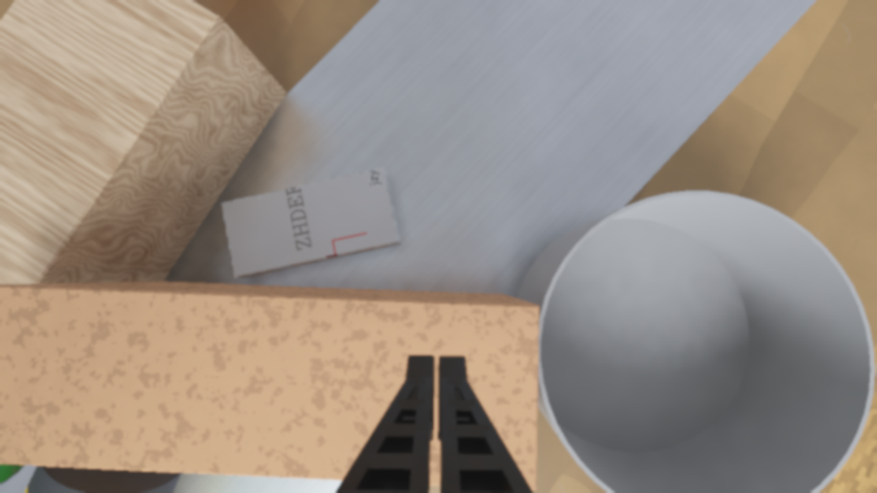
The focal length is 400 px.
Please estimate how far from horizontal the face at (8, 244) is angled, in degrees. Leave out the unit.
0

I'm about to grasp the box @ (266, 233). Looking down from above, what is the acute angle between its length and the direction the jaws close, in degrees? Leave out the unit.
13

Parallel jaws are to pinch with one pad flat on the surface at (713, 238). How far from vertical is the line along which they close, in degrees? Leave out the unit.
89

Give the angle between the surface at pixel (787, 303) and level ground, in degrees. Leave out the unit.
90

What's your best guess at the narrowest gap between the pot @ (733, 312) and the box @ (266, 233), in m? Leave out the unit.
0.077

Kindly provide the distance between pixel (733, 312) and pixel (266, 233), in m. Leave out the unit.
0.282

